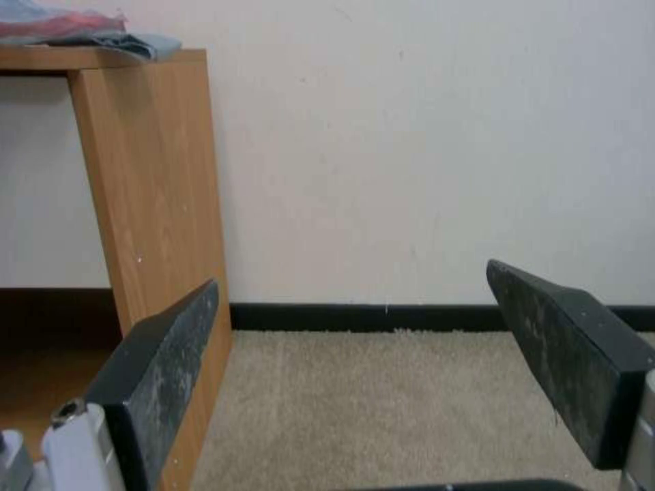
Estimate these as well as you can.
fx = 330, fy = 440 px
Farther one, the point at x=76, y=213 or the point at x=372, y=302?
point at x=372, y=302

What is the distance between the point at x=372, y=302 and the point at x=76, y=213, measured point to point, in millimetres? Digits only.
566

Is it the point at x=94, y=151 or the point at x=406, y=81 that's farther from the camera?
point at x=406, y=81

Depth to the point at x=391, y=106, please. Give it in millimetres. Digits only.
618

